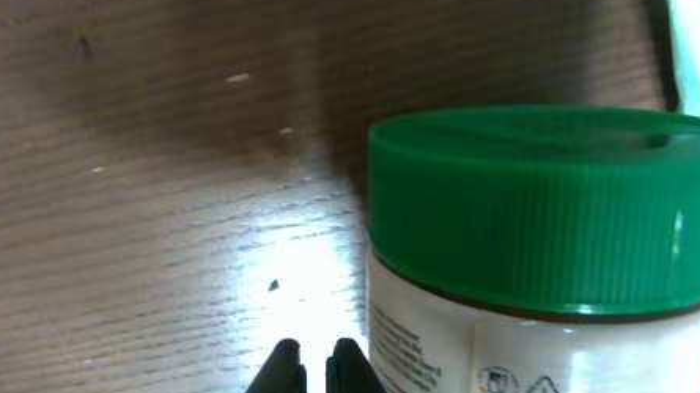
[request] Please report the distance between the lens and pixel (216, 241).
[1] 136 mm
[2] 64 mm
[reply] 1
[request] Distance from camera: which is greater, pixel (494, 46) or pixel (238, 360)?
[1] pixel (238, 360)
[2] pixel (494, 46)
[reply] 1
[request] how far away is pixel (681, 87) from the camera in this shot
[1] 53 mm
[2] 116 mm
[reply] 2
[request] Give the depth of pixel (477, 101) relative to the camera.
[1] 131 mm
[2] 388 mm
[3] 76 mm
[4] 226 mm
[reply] 1
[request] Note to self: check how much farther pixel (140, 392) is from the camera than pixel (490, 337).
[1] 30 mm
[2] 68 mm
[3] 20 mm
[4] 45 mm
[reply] 2
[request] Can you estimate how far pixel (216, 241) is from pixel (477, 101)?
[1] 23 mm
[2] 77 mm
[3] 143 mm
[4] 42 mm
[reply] 2
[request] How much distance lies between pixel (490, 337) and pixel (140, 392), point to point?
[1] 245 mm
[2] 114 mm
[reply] 2
